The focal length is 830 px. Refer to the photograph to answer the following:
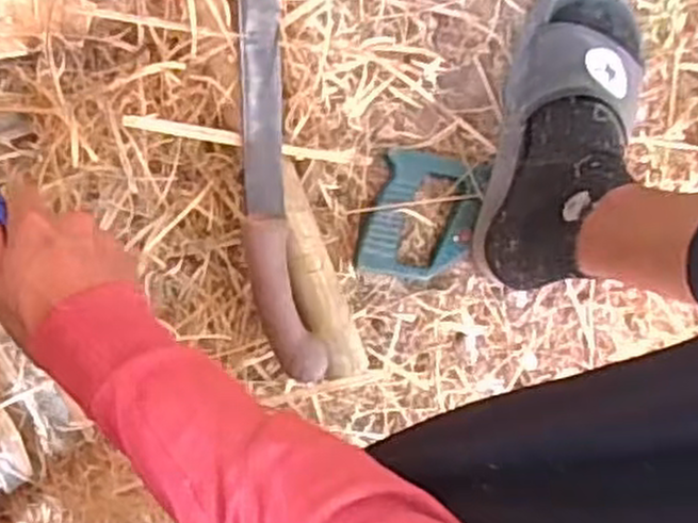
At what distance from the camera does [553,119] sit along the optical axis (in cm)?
64.6

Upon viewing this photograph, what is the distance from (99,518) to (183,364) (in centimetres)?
24.3

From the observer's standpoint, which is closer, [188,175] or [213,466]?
[213,466]

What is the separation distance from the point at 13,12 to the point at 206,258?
24.7 centimetres

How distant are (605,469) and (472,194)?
377 mm

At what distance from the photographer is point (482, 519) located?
14.04 inches

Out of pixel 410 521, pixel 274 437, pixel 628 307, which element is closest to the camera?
pixel 410 521

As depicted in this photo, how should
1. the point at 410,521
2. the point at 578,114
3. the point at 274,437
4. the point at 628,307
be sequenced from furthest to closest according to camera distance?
the point at 628,307, the point at 578,114, the point at 274,437, the point at 410,521

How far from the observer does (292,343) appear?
62.9cm

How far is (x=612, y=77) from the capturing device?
2.164ft

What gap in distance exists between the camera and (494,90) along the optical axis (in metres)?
0.710

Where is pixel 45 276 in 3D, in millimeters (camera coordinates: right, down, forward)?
(-162, 8, 422)

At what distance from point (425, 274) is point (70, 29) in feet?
1.129

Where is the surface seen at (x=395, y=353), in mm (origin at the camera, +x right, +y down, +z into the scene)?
(35, 76, 696)

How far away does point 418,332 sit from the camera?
2.291 feet

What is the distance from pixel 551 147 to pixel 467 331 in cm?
16.9

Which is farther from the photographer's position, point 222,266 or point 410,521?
point 222,266

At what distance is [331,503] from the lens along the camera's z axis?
0.337m

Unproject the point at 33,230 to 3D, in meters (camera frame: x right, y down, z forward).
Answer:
(-0.169, -0.016, 0.423)

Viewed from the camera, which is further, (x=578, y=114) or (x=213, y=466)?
(x=578, y=114)

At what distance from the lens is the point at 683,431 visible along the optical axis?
314 mm

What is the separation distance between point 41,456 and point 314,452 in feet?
0.992

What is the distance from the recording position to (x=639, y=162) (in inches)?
28.54
